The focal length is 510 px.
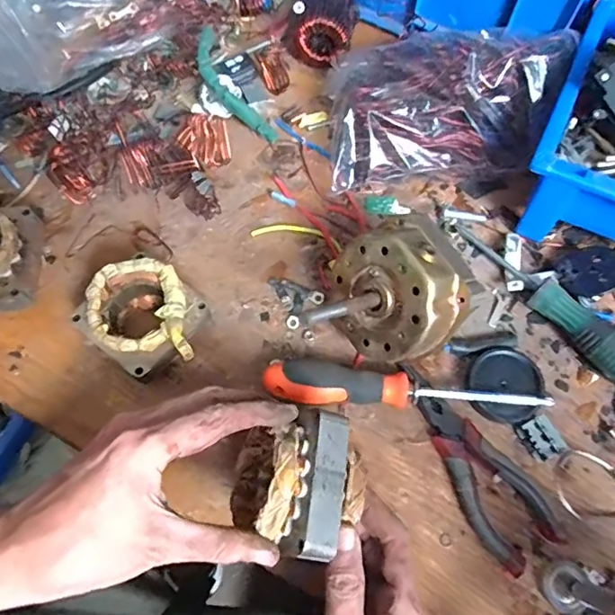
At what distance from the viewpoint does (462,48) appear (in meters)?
0.439

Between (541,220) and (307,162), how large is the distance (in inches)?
8.15

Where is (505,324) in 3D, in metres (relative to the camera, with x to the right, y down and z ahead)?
(0.157, 0.013, 0.405)

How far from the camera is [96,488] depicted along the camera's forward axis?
0.847 feet

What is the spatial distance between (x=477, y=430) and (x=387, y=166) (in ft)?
0.754

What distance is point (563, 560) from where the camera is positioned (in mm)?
337

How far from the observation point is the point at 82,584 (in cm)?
25.9

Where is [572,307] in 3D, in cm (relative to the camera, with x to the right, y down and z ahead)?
(19.6, 0.0, 37.9)

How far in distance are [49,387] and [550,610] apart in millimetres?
380

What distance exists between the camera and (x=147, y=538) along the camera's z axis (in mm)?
264

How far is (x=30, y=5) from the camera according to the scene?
454 millimetres

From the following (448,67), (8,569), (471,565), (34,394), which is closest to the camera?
(8,569)

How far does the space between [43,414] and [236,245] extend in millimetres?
197

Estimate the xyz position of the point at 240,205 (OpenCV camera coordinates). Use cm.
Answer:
(-5.9, -9.0, 45.3)

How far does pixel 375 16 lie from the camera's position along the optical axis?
52.7cm

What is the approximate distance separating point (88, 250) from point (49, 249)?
3.7 centimetres

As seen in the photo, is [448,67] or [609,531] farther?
[448,67]

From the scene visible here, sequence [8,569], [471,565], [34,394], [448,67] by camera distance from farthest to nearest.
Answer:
[448,67]
[34,394]
[471,565]
[8,569]

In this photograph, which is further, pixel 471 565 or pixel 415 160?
pixel 415 160

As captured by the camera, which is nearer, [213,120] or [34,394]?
[34,394]

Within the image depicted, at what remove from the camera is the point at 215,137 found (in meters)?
0.452

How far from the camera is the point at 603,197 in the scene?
365 millimetres

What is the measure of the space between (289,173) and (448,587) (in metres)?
0.348
